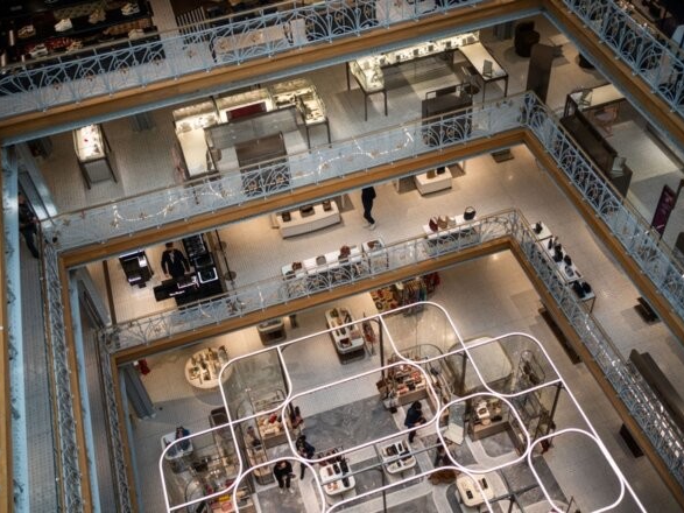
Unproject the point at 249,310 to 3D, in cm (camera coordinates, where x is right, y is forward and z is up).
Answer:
(-182, 1482, -107)

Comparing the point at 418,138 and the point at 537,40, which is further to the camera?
the point at 537,40

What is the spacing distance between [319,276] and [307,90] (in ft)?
12.3

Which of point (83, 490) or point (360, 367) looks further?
point (360, 367)

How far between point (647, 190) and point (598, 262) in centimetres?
286

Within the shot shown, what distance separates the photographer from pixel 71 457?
31.1ft

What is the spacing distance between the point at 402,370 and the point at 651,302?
5.58 metres

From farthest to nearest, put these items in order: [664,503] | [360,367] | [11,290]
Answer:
[360,367], [664,503], [11,290]

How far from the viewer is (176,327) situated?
1460 centimetres

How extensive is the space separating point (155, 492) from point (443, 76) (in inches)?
396

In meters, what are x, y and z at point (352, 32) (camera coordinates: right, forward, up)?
(0.17, 11.92, 3.57)

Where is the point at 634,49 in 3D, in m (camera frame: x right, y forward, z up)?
(4.20, 10.75, 2.97)

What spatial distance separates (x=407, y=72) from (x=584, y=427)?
8.00 meters

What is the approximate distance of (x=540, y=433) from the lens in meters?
14.5

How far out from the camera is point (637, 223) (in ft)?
37.2

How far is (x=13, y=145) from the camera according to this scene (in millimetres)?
11774

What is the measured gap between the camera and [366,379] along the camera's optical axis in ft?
52.3

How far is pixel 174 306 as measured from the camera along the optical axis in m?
15.5

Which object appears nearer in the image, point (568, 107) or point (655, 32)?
point (655, 32)

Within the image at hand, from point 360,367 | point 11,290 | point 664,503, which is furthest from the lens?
point 360,367

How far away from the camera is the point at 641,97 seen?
1046 centimetres

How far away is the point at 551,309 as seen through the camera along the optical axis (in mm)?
14286

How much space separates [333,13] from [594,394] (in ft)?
29.5
